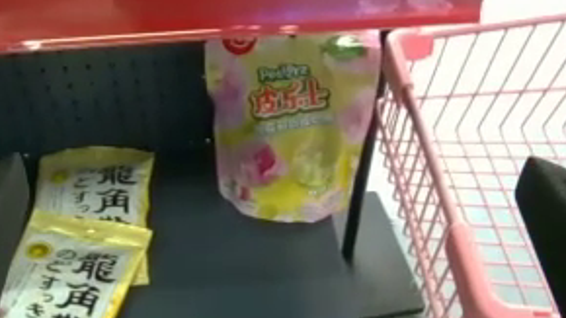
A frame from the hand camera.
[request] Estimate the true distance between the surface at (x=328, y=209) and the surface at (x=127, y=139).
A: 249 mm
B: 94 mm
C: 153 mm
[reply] A
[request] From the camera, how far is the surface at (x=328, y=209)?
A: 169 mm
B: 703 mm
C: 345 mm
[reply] B
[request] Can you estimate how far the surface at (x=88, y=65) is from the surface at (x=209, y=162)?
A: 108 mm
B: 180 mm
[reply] B
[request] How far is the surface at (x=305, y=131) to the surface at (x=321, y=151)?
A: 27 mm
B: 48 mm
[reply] A
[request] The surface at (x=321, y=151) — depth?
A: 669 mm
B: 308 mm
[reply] A
